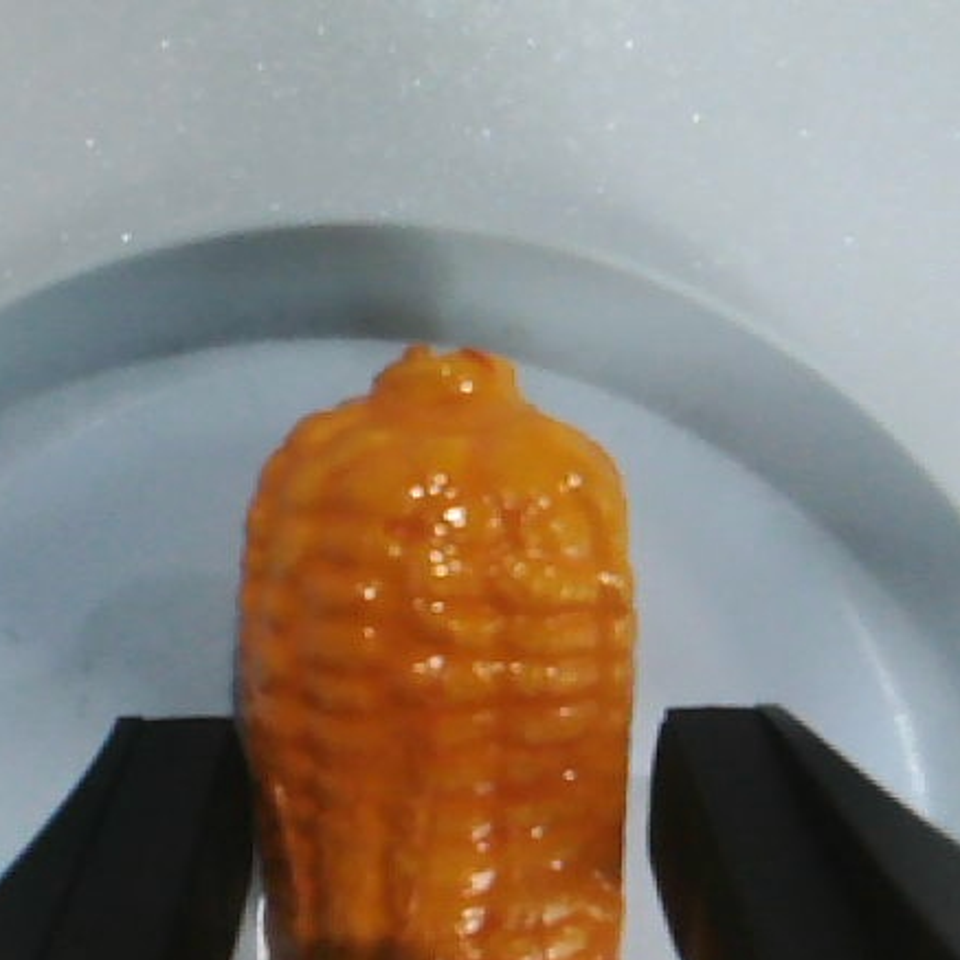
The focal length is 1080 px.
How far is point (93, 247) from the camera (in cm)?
13.9
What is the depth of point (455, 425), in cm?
11.0
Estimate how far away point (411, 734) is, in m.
0.10
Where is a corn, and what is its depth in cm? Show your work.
Position in the image: (440, 581)
Edge pixels: (242, 700), (629, 700)
Size in pixels = 629 − 242 = 387 px
Real size ≈ 4.0 cm
Depth = focal length × real size / size in pixels = 1080 × 4.0 / 387 = 11.2 cm
